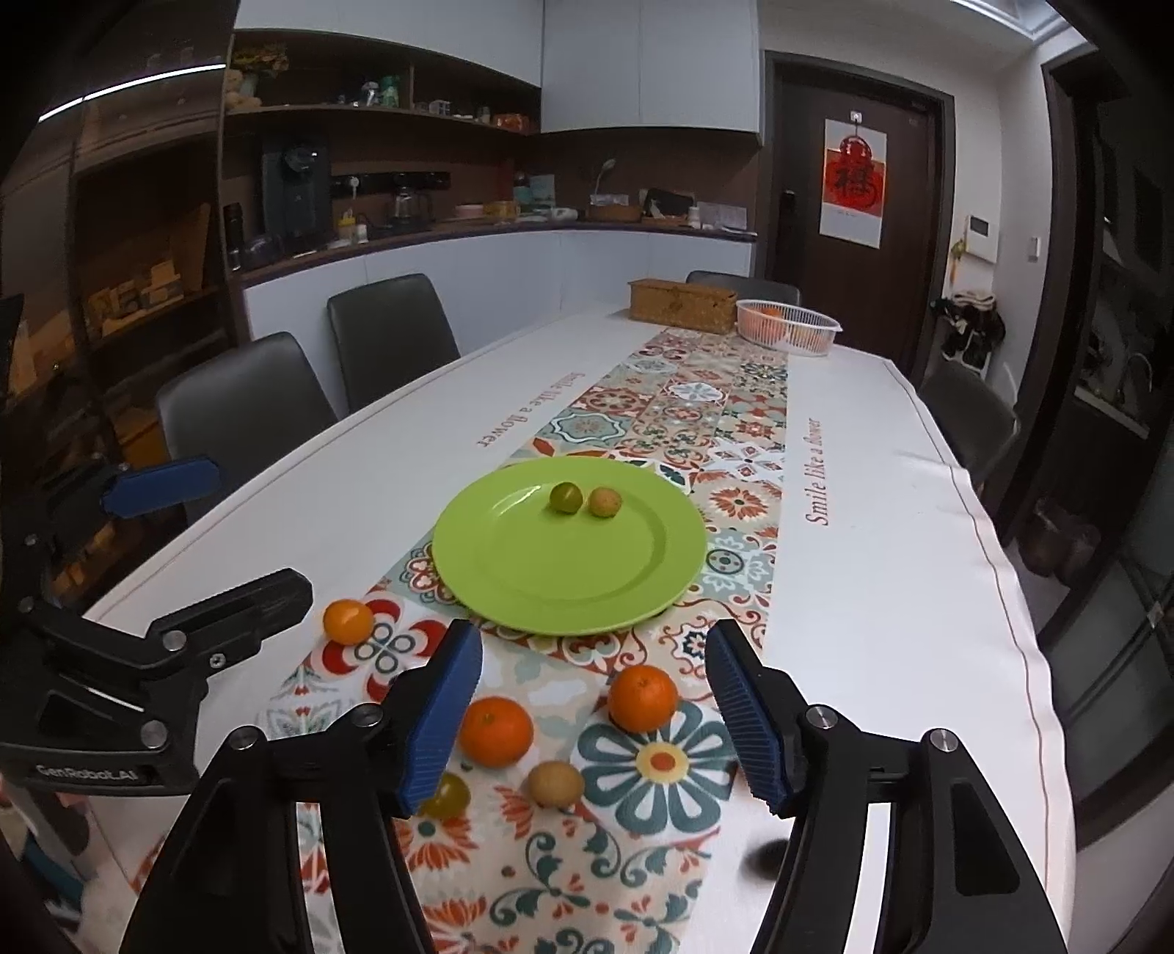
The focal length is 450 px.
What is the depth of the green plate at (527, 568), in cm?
35.2
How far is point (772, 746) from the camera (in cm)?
7.3
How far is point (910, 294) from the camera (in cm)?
173.5
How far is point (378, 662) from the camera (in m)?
0.270
